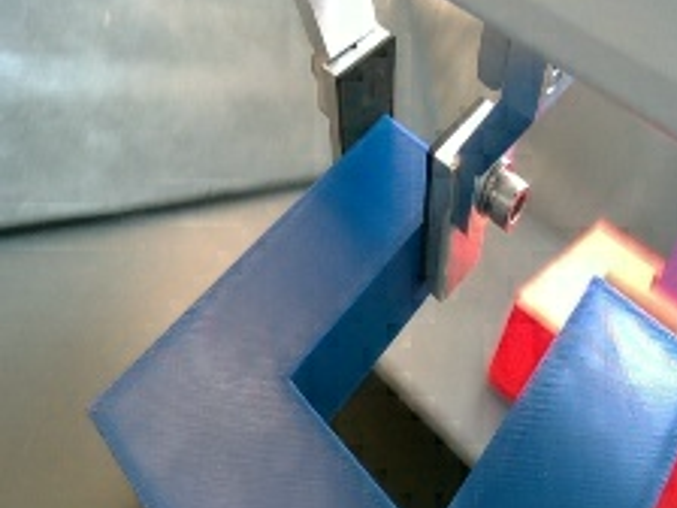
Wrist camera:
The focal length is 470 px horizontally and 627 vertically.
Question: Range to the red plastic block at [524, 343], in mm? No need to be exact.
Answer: 305 mm.

